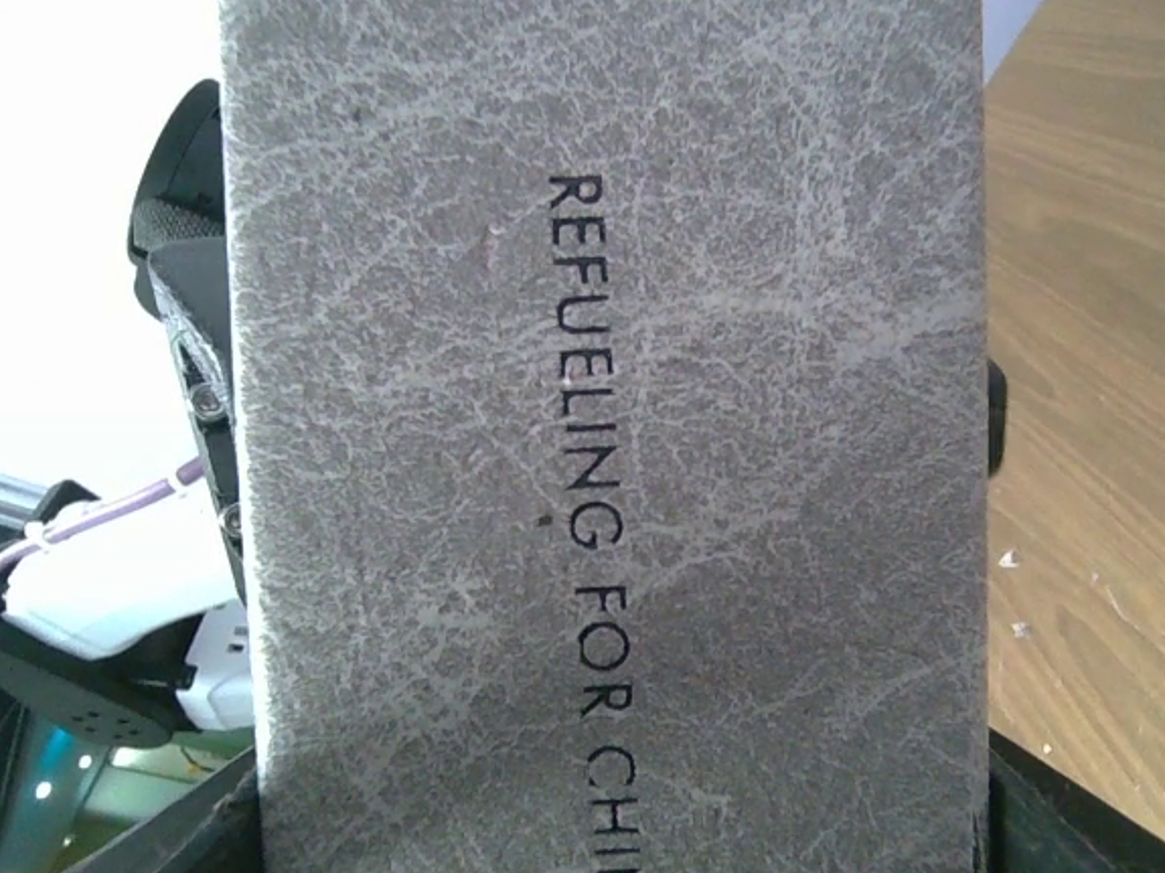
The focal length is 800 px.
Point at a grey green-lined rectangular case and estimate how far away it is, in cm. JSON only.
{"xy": [608, 274], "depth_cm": 6.6}
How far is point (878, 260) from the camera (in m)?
0.066
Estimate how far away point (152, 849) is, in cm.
6.2
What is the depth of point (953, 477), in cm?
6.7
